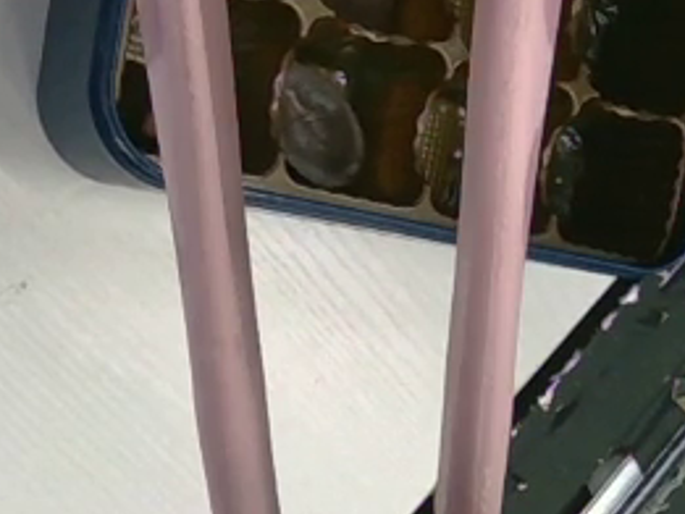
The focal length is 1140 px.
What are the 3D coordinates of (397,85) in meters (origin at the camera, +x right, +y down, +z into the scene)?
(0.015, -0.045, 0.313)

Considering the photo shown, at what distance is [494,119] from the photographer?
9.2cm

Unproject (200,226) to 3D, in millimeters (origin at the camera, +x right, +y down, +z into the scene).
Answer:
(-12, -2, 99)

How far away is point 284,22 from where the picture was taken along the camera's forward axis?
300 millimetres

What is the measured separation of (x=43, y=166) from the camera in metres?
0.31

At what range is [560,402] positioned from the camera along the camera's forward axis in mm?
394

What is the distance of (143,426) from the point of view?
1.069ft

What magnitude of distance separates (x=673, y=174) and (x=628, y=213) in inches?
0.64

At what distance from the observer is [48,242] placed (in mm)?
309

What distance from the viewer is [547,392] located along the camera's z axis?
39.1 centimetres

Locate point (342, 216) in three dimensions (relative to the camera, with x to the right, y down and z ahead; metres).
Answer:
(0.000, -0.010, 0.306)

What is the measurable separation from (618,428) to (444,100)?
156mm

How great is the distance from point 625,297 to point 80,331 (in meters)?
0.20

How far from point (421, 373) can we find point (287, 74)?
0.12 metres

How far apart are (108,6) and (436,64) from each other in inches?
3.79

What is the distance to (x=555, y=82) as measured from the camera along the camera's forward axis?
1.105ft

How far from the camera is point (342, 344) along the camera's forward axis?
0.35m
